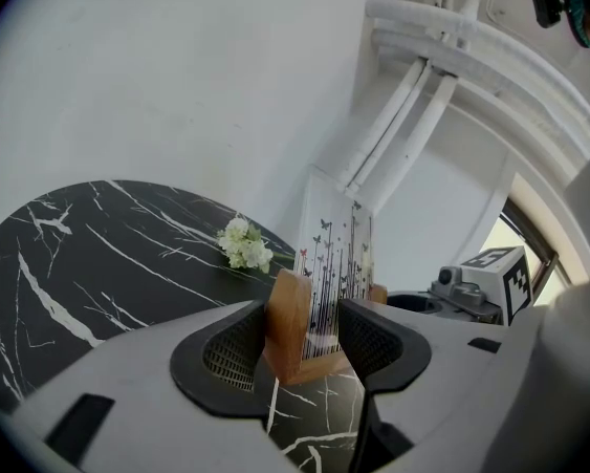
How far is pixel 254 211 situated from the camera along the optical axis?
2.749ft

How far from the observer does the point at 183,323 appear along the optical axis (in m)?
0.069

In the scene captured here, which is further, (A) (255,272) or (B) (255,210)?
(B) (255,210)

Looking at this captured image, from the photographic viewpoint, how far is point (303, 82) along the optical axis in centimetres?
49.3

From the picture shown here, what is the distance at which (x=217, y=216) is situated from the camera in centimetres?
48.1

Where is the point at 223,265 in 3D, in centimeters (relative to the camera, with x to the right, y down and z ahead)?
(-15.6, 6.6, 33.1)

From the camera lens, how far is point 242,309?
0.318ft

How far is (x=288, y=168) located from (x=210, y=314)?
33.16 inches

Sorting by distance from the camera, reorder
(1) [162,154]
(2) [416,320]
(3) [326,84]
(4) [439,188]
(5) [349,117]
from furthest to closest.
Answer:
(5) [349,117], (4) [439,188], (3) [326,84], (1) [162,154], (2) [416,320]

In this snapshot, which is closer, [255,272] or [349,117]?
[255,272]

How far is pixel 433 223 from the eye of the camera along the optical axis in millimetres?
694

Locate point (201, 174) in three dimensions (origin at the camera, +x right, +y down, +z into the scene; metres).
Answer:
(-0.338, -0.218, 0.497)

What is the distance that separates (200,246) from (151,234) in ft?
0.359

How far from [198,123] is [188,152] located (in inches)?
3.91

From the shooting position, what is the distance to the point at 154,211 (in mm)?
312

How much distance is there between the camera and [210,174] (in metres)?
0.522

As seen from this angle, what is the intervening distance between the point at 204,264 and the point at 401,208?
0.915m
